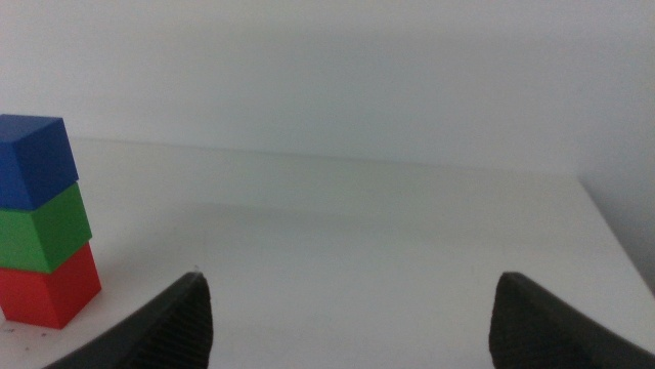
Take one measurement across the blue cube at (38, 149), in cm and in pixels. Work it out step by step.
Real size ≈ 6.3 cm
Edge pixels: (38, 117), (38, 206)
Size in pixels = 206 − 117 = 89 px
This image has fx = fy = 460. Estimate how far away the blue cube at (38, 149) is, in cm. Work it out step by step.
Distance from the camera = focal length × real size / size in pixels = 460 × 6.3 / 89 = 32.6 cm
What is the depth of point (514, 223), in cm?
51.4
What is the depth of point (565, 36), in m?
0.550
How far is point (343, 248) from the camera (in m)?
0.457
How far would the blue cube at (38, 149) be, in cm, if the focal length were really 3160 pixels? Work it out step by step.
Distance from the camera = focal length × real size / size in pixels = 3160 × 6.3 / 89 = 223.7 cm
